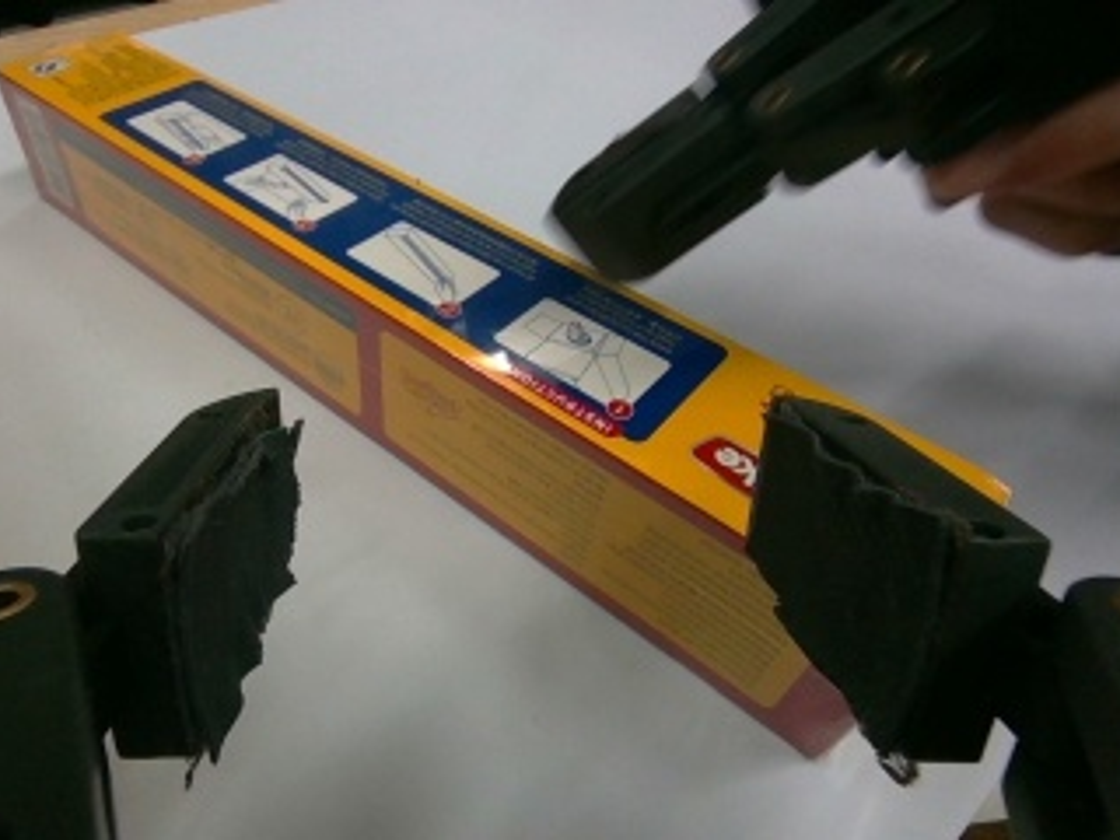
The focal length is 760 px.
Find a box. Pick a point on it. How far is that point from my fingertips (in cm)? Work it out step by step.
Where the fingertips would meet: pixel (516, 470), depth ≈ 11.4 cm
Box: pixel (411, 330), depth ≈ 19.0 cm
Forward = object depth − fingertip depth = 19.0 − 11.4 = 7.6 cm
Right of the fingertips ≈ -2.0 cm
Down from the fingertips ≈ -3.0 cm
Straight-line distance = √(forward² + right² + down²) = √(7.6² + (-2.0)² + (-3.0)²) = 8.4 cm
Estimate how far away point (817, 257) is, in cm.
30.4
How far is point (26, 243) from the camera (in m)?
0.296
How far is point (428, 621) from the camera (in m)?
0.192
